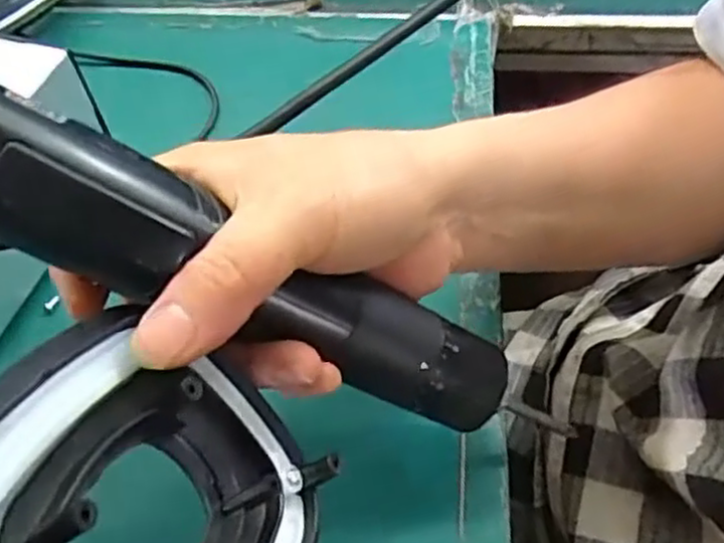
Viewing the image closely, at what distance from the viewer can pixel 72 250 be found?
0.199 meters

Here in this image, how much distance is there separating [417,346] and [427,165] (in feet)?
0.193

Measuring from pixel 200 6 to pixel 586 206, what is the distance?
306 mm

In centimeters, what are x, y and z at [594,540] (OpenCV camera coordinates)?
(12.0, 13.8, 37.8)

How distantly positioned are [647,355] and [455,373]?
20.7cm

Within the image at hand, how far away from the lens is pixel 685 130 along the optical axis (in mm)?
300

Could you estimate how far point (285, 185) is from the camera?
0.206m

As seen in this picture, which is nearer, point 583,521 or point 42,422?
point 42,422

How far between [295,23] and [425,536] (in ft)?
1.021

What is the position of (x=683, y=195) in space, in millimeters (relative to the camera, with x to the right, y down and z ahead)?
(134, -32, 295)

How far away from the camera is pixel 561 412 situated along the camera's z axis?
41.8cm

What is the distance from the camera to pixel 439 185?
9.09 inches

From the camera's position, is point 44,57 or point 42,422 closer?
point 42,422

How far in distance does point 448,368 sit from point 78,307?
0.380 ft

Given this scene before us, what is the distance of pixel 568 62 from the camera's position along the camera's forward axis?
0.478 m

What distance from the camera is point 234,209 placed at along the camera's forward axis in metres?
0.211

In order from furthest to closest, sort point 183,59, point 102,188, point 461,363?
point 183,59 → point 461,363 → point 102,188

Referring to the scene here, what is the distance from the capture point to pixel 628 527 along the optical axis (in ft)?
1.220

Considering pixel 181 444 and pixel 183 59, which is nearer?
pixel 181 444

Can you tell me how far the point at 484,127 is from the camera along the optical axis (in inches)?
10.38

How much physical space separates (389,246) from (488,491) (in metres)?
0.114

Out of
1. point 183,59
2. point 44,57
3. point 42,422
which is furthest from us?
point 183,59

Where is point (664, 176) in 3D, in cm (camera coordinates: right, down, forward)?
(12.5, -3.9, 29.1)
